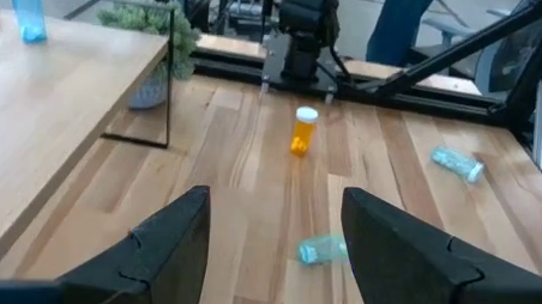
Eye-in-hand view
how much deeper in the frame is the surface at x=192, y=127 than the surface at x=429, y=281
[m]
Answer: 0.461 meters.
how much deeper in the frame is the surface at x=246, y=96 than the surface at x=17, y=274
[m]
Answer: 0.306 meters.
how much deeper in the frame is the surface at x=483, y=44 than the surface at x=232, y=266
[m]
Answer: 0.221 meters.
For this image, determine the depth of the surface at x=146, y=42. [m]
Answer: 0.383 meters.
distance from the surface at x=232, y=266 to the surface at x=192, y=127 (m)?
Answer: 0.228 meters.
